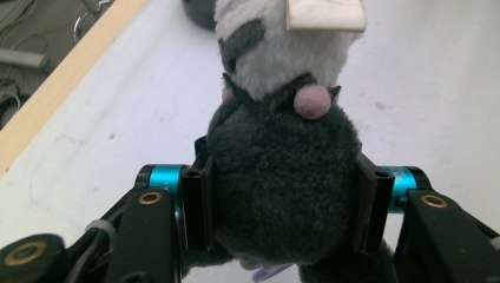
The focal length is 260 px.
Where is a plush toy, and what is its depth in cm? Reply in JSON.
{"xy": [283, 142], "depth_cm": 7.3}
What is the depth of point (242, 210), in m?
0.08
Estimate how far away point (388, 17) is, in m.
0.30
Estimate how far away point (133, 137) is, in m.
0.28
